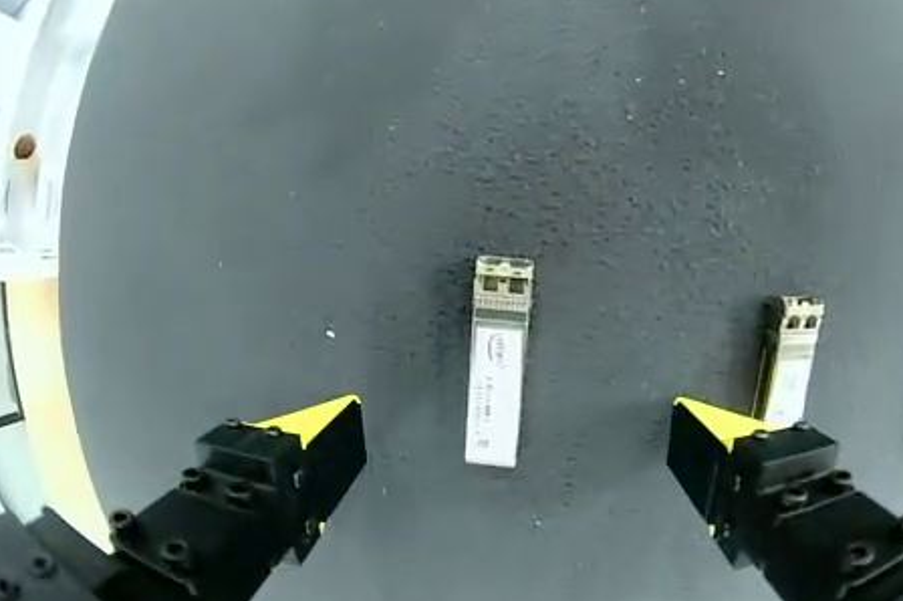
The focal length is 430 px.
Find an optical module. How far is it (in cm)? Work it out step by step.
Pixel: (496, 364)
Edges: (470, 360), (525, 362)
Apparent size = √((525 - 470)² + (362 - 360)²) = 55 px
Actual size ≈ 1.4 cm
Distance = focal length × actual size / apparent size = 430 × 1.4 / 55 = 10.9 cm
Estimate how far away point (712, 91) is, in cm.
10.8
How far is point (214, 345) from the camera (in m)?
0.12
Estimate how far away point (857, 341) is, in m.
0.10
